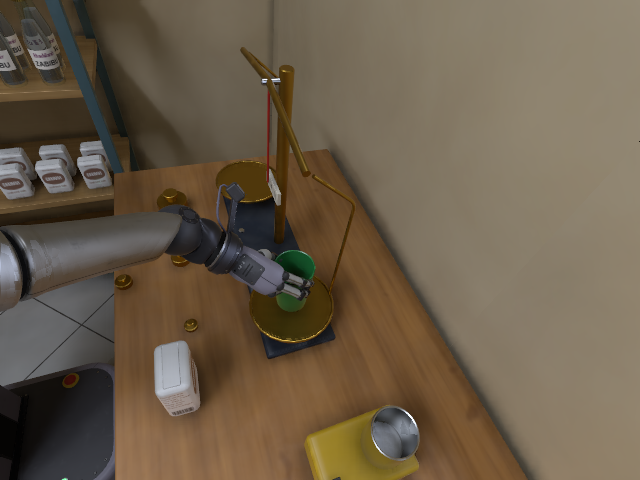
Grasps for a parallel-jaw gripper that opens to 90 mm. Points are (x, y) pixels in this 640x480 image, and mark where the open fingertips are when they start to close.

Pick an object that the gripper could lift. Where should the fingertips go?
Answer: [[150, 379], [199, 366]]

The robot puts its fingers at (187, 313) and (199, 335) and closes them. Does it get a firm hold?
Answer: Yes

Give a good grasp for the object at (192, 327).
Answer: [[180, 341], [202, 311]]

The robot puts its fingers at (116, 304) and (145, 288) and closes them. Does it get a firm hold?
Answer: No

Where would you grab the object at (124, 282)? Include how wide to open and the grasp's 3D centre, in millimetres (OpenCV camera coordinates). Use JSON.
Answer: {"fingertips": [[106, 291], [141, 276]], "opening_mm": 68, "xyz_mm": [-403, 90, 731]}

